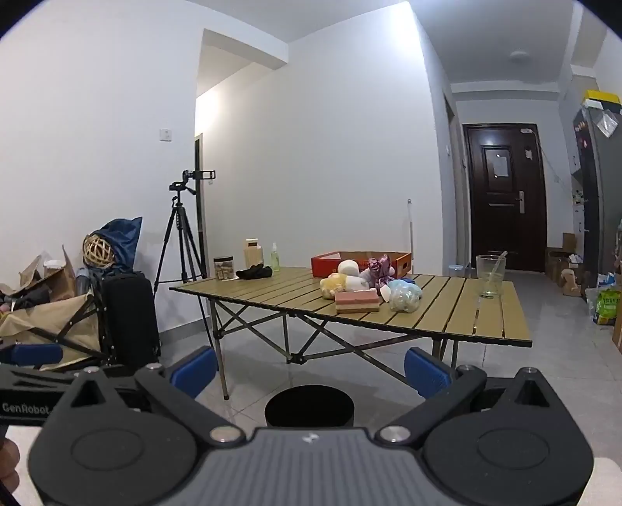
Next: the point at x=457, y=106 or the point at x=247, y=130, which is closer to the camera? point at x=247, y=130
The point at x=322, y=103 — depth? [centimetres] 227
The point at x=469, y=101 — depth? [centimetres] 329
